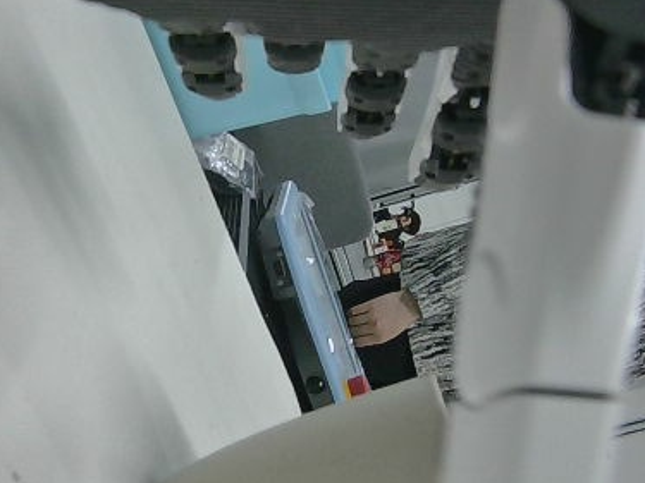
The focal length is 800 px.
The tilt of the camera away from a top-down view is 84°.
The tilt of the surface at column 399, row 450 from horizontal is 85°.
